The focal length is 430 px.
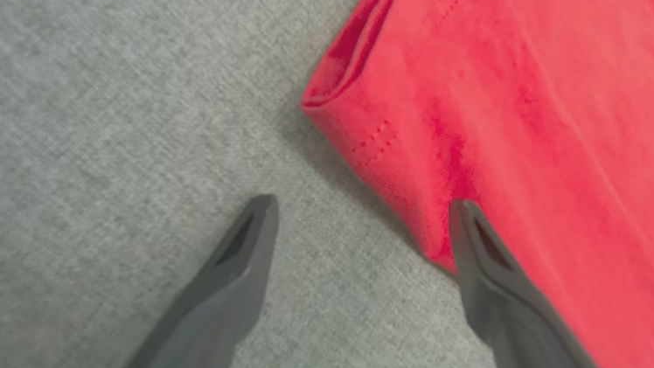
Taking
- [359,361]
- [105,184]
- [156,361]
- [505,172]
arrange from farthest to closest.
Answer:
[505,172] → [359,361] → [105,184] → [156,361]

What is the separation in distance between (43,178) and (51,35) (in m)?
0.028

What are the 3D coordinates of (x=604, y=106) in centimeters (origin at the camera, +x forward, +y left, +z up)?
(18.1, -12.4, 3.5)

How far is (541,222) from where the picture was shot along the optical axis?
14.6cm

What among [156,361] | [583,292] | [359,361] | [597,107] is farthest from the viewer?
[597,107]

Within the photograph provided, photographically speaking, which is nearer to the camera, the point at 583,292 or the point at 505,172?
the point at 505,172

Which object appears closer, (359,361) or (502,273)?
(502,273)

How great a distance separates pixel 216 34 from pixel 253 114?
20mm

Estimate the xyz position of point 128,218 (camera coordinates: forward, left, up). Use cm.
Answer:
(9.0, 4.1, -0.7)

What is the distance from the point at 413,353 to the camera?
119mm

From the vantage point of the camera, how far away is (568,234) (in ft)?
0.503

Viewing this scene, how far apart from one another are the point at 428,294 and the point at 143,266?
0.251 ft

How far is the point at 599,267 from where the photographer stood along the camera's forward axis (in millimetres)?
161

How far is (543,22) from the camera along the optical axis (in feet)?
0.535

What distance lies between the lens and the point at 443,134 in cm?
12.4

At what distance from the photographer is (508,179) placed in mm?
134

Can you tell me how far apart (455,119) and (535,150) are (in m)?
0.043

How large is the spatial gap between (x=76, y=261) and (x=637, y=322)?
20.5 centimetres

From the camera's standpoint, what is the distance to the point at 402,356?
117 millimetres

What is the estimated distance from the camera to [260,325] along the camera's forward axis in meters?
0.101

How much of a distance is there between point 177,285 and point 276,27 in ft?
0.217

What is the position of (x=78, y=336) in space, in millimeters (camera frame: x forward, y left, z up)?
(86, 49, -30)

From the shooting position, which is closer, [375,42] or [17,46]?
[17,46]
